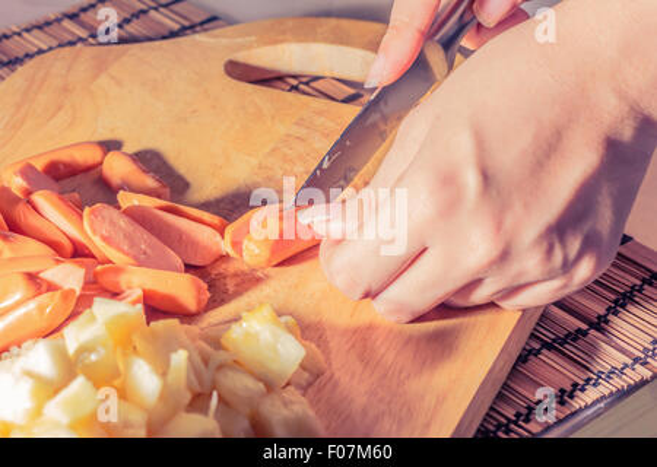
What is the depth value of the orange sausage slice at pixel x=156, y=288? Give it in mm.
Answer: 464
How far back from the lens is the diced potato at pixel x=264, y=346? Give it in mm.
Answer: 429
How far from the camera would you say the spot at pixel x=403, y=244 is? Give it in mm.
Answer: 441
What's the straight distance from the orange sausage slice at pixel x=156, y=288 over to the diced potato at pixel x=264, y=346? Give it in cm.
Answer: 6.1
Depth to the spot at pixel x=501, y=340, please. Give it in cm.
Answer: 46.2
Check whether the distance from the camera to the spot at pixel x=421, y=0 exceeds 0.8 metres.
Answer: No
